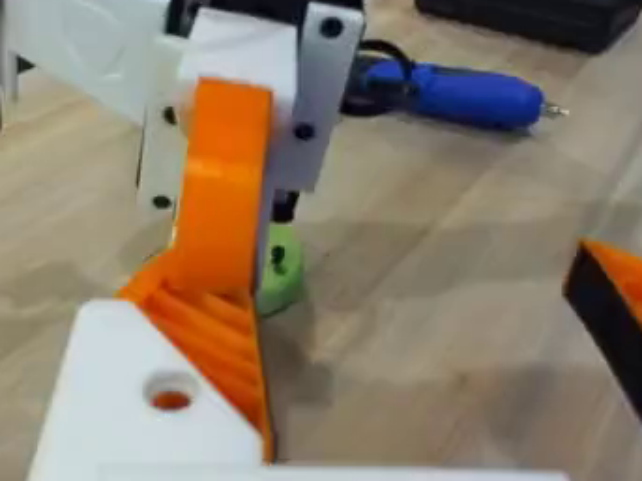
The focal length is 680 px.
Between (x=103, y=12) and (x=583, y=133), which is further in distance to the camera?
(x=583, y=133)

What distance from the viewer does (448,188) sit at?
541mm

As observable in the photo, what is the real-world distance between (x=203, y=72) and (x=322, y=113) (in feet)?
0.241

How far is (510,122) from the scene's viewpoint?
60.2 centimetres

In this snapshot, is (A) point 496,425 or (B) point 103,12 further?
(A) point 496,425

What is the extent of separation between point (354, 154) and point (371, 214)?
0.087 metres

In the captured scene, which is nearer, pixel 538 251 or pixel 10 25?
pixel 10 25

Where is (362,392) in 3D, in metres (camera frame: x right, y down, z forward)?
(0.022, 0.082, 0.373)

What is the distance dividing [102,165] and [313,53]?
0.357 m

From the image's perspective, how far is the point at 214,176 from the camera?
16.1cm

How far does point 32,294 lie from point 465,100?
38.9cm

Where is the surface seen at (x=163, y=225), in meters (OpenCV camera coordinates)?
(-0.113, -0.011, 0.481)

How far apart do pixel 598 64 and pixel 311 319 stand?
19.95 inches

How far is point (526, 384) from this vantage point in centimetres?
38.7

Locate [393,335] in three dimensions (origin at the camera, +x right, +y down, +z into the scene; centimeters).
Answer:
(4.2, 5.6, 40.8)

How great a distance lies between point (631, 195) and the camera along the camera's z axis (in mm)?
549

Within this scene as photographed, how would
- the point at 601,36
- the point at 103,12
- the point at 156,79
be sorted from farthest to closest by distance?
the point at 601,36, the point at 103,12, the point at 156,79

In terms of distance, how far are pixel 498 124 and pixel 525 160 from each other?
1.70 inches

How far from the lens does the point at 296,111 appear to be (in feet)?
0.786

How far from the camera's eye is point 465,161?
0.573 metres

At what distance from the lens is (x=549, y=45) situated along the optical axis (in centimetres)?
78.9

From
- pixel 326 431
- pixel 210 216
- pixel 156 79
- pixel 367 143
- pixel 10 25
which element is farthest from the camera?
pixel 367 143

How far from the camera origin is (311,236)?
0.479 metres
